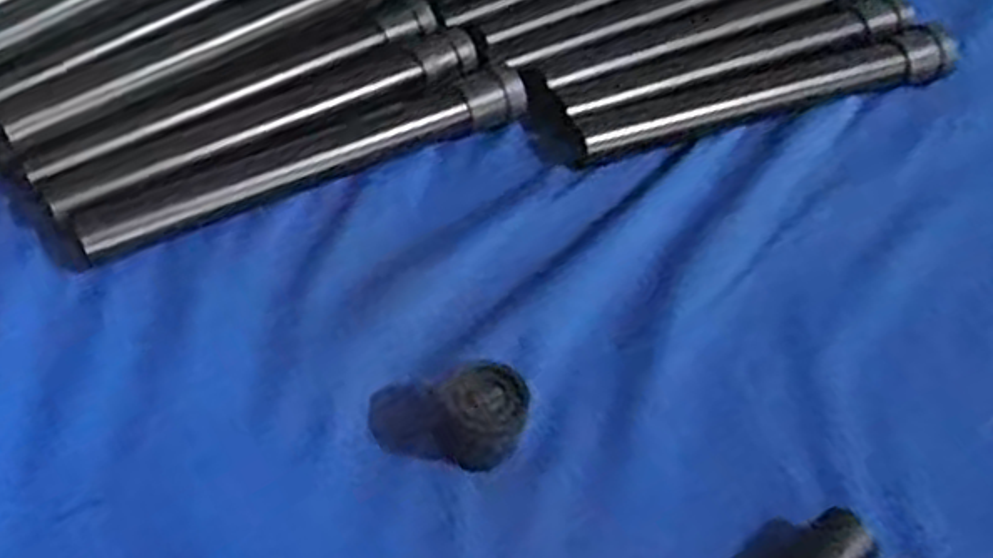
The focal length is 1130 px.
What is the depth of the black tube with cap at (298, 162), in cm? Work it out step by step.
Edges: (76, 237), (523, 84)
Real size: about 24.1 cm
Apparent size = sqrt((523 - 76)^2 + (237 - 84)^2) = 472 px
Depth = focal length * real size / apparent size = 1130 * 24.1 / 472 = 57.7 cm
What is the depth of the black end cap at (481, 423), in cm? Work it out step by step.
Edges: (481, 360), (481, 472)
Real size: about 4.6 cm
Apparent size = 472 - 360 = 112 px
Depth = focal length * real size / apparent size = 1130 * 4.6 / 112 = 46.4 cm
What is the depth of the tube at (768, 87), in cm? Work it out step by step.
Edges: (580, 149), (954, 44)
Real size: about 21.8 cm
Apparent size = sqrt((954 - 580)^2 + (149 - 44)^2) = 388 px
Depth = focal length * real size / apparent size = 1130 * 21.8 / 388 = 63.5 cm
